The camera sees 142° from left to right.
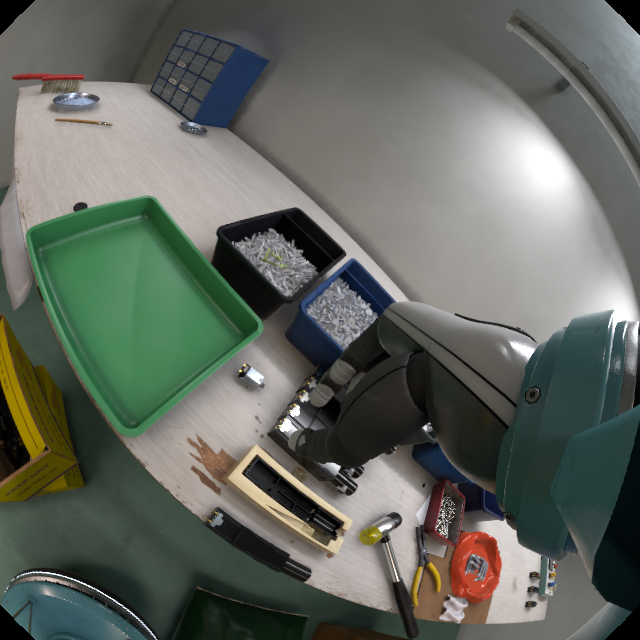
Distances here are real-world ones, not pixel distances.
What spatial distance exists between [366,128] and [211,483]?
0.85 m

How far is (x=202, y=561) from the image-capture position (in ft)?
1.75

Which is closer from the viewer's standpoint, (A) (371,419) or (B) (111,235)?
(A) (371,419)

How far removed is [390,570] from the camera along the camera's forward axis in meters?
0.21

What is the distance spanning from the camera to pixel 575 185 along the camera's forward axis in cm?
38.9

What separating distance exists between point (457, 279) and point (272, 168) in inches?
26.06

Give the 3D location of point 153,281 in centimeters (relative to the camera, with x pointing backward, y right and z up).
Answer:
(-26.4, -20.1, 4.6)

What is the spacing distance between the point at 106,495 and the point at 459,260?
1322 millimetres

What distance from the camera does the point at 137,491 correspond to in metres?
0.56

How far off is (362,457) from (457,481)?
15.85 inches

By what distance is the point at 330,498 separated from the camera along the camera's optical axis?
25.0 centimetres

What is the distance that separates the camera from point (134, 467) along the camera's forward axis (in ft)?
1.99

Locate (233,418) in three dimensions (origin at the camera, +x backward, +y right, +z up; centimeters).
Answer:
(-24.5, -9.0, -10.2)

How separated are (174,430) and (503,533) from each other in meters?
0.81

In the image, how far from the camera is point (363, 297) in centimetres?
45.4

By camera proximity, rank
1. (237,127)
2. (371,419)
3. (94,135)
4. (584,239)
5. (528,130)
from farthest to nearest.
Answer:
1. (237,127)
2. (584,239)
3. (528,130)
4. (94,135)
5. (371,419)

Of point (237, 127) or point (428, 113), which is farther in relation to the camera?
point (237, 127)

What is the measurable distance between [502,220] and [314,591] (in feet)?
4.88

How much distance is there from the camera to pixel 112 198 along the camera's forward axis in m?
0.28

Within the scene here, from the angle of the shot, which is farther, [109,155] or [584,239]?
[584,239]

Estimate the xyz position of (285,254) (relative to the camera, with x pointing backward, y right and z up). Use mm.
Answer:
(-408, -56, 107)

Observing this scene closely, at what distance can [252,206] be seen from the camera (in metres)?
0.50

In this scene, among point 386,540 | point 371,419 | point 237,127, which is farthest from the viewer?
point 237,127
